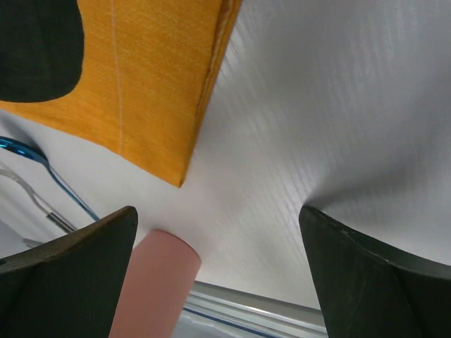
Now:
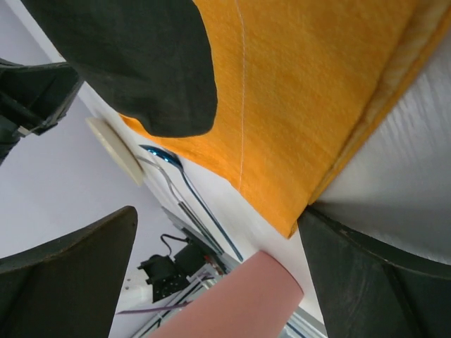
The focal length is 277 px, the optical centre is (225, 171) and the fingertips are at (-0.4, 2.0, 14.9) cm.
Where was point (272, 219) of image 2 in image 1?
[162, 165]
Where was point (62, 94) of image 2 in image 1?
out of view
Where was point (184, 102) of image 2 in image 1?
[40, 54]
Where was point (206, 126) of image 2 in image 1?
[73, 79]
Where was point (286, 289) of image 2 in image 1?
[183, 263]
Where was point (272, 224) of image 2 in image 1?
[162, 175]
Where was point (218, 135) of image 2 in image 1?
[88, 85]
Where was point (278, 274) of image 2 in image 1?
[174, 248]
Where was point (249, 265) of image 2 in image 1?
[142, 253]
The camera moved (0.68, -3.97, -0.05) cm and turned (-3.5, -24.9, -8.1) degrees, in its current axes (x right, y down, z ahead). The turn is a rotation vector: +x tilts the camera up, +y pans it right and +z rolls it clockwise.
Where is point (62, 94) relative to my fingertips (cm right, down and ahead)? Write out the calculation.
Match in image 1: out of view, so can't triangulate
Estimated depth ~ 30.8 cm
Right of the camera ~ -18.4 cm
Down from the camera ~ -8.6 cm
From the fingertips = (right, down, depth) - fingertips = (-18.4, -8.6, 30.8) - (-0.4, 2.0, 14.9) = (-18.0, -10.6, 15.9) cm
If I closed now, would that point be between the fingertips? no
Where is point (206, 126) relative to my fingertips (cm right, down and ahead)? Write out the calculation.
Match in image 1: (73, 79)
Lens distortion: small
Corrected for the turn = (73, 79) rotated by (3.5, 24.9, 8.1) degrees = (218, 61)
Parallax in y = 61 - 126 = -65 px
Pixels from centre = 61 - 171 = -110 px
Depth = (focal length * move down - pixels from centre * move ahead) / parallax = (277 * (-3.97) - (-110) * (-0.05)) / (-65) = (-1099.69 - 5.5) / (-65) = -1105.19 / (-65) = 17.0 cm
Right of the camera = (x - centre x) * depth / focal length = (206 - 225) * 17.0 / 277 = -1.2 cm
Down from the camera = (y - centre y) * depth / focal length = (126 - 171) * 17.0 / 277 = -2.8 cm
From the fingertips = (right, down, depth) - fingertips = (-1.2, -2.8, 17.0) - (-0.4, 2.0, 14.9) = (-0.8, -4.8, 2.1) cm
If I closed now, would that point be between the fingertips? no
